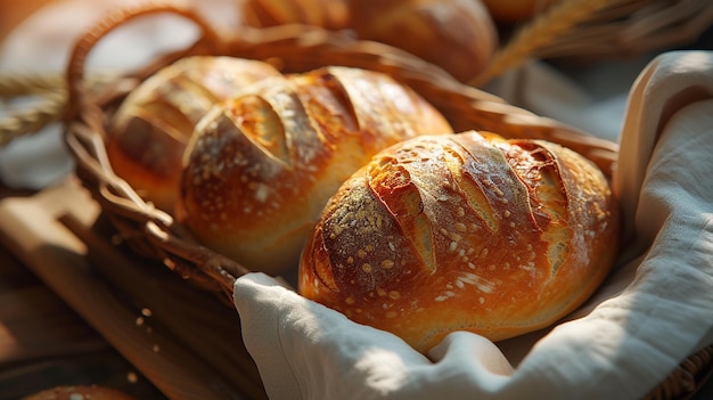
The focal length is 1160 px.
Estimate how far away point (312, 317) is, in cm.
50.9
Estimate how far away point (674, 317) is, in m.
0.48
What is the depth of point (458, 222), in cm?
51.9
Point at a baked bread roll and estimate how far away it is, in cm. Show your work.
Pixel: (462, 238)
Edges: (301, 261), (617, 218)
Span in pixels = sqrt((617 - 301)^2 + (261 - 218)^2) = 319 px
Real span: about 14.5 cm
Depth = focal length * real span / span in pixels = 1160 * 14.5 / 319 = 52.7 cm
